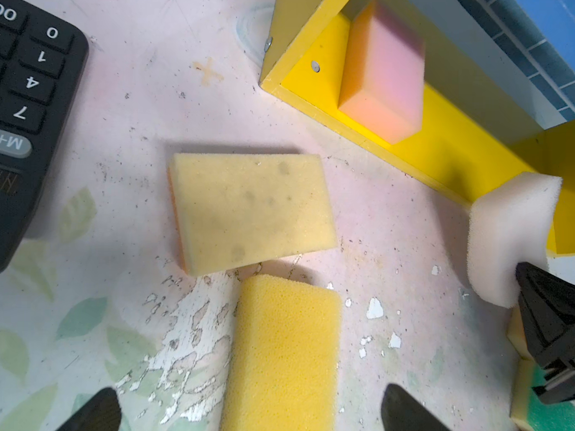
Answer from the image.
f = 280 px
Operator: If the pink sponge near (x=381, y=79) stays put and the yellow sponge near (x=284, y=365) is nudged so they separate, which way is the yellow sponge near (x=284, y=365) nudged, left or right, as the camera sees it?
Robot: left
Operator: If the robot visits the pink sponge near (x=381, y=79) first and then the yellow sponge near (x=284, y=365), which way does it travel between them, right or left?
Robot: left
